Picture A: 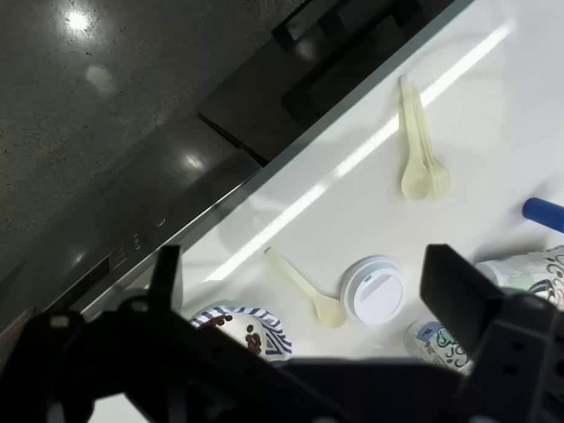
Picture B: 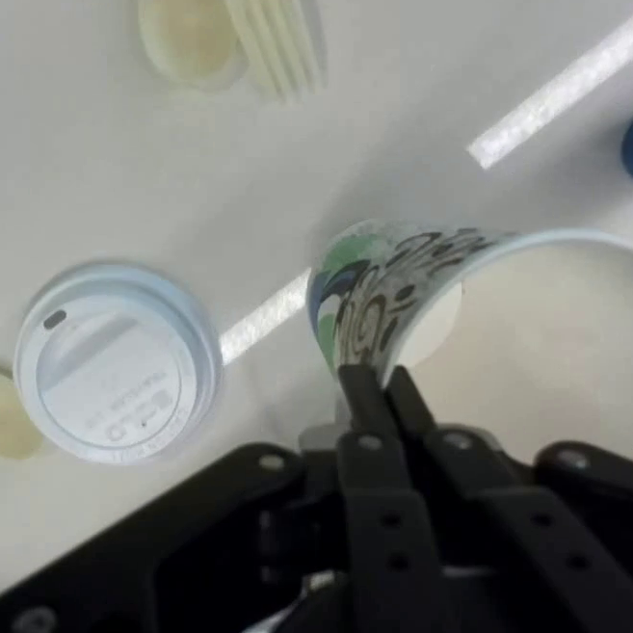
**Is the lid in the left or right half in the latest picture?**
left

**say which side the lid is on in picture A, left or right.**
right

